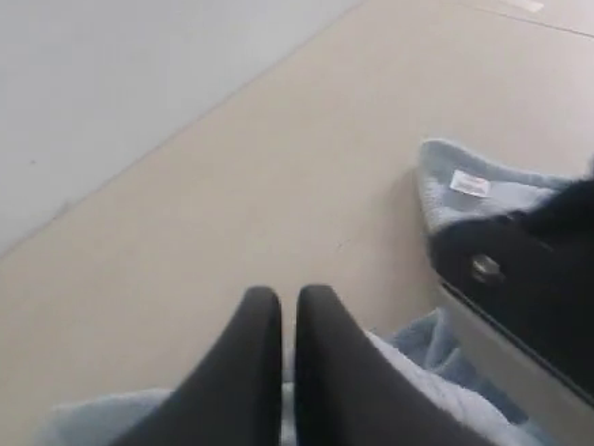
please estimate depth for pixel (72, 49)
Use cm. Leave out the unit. 55.8
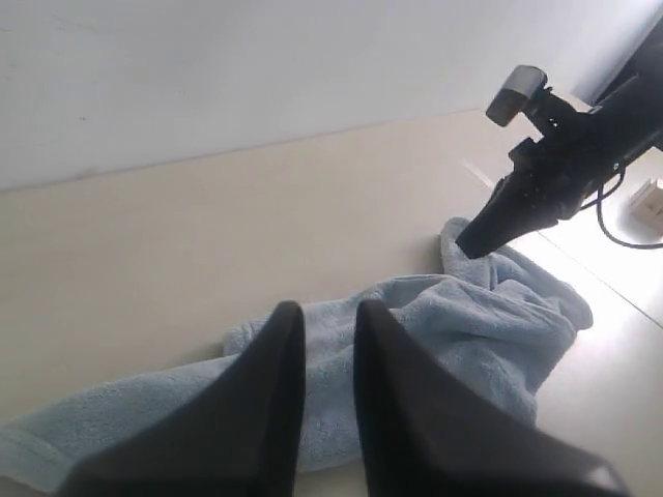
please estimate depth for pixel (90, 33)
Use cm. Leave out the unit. 40.5
